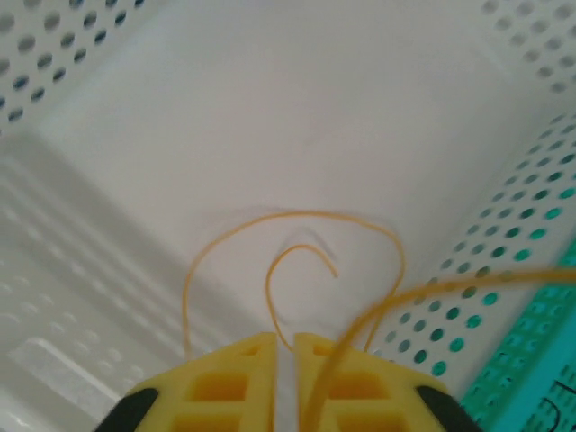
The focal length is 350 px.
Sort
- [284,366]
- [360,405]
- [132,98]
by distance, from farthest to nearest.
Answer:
[132,98] > [284,366] > [360,405]

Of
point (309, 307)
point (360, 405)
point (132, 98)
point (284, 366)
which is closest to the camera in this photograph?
point (360, 405)

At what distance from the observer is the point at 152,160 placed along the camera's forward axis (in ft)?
0.68

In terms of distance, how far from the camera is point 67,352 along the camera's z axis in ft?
0.52

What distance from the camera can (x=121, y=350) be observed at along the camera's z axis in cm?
18.8

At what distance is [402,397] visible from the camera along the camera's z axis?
0.06 metres

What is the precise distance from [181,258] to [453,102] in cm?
20.9

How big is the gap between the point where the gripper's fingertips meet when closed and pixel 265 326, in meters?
0.13

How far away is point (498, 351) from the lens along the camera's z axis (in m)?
0.16

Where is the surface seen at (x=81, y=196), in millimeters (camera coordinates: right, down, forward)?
(-114, -12, 199)

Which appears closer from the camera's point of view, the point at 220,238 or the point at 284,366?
the point at 284,366

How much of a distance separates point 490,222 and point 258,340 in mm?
194

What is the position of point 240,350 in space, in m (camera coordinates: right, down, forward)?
(-0.009, 0.030, 0.079)

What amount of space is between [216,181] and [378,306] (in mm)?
133

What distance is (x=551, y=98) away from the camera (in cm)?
24.8

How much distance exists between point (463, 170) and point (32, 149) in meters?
0.27

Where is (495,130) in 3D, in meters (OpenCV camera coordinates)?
(0.152, -0.062, 0.250)

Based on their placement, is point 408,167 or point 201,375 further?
point 408,167

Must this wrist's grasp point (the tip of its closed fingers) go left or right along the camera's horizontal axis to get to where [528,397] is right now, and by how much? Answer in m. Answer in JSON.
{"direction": "right", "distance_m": 0.097}

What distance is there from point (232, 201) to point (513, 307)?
15.7cm

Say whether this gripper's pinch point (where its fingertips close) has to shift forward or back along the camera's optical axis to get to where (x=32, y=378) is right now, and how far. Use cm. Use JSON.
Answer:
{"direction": "forward", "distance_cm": 4.2}

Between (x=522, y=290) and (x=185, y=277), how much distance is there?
0.583 ft

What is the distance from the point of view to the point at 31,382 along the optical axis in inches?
5.26

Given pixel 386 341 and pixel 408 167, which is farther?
pixel 408 167

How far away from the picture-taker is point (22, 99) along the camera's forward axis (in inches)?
6.79

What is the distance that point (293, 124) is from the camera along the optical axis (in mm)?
222

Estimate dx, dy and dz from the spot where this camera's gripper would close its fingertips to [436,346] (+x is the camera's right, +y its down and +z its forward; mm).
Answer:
(79, 32, 90)
